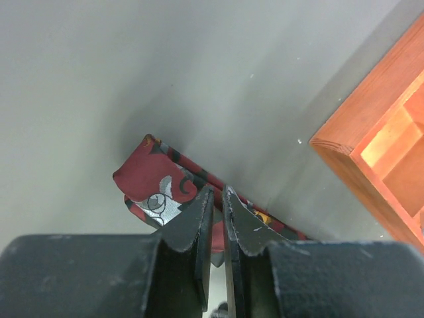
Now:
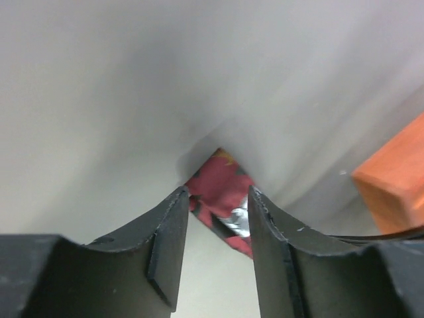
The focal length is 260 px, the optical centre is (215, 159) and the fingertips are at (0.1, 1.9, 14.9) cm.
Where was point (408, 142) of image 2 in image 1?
[360, 99]
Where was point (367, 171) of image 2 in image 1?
[322, 137]
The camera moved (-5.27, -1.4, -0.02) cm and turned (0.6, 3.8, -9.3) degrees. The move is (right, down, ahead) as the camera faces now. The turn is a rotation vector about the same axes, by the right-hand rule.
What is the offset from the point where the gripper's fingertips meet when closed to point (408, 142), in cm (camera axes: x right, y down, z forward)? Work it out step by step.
In image 1: (360, 99)
Lens distortion: small
With the camera's turn undone = (360, 99) rotated by (-0.6, -3.8, 9.3) degrees = (345, 126)
Shift in x = 345 - 408 = -63 px
Pixels from centre = 345 - 215 = 130 px
Depth = (focal length * move right - pixels from centre * move ahead) / shift = (260 * (-5.27) - 130 * (-0.02)) / (-63) = (-1370.2 - (-2.6)) / (-63) = -1367.6 / (-63) = 21.7 cm
Right of the camera: about 16.4 cm
Down from the camera: about -1.4 cm
Offset = (right, down, depth) - fingertips = (16.4, -1.4, 21.7) - (0.1, 1.9, 14.9) = (16.3, -3.3, 6.8) cm
Between the fingers? no
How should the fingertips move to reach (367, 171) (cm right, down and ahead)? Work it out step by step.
In image 1: (322, 137)
Lens distortion: small
With the camera's turn undone = (322, 137) rotated by (-0.6, -3.8, 9.3) degrees = (304, 156)
Shift in x = 304 - 367 = -63 px
Pixels from centre = 304 - 215 = 89 px
Depth = (focal length * move right - pixels from centre * move ahead) / shift = (260 * (-5.27) - 89 * (-0.02)) / (-63) = (-1370.2 - (-1.78)) / (-63) = -1368.42 / (-63) = 21.7 cm
Right of the camera: about 12.8 cm
Down from the camera: about 1.1 cm
Offset = (right, down, depth) - fingertips = (12.8, 1.1, 21.7) - (0.1, 1.9, 14.9) = (12.7, -0.8, 6.8) cm
Between the fingers? no
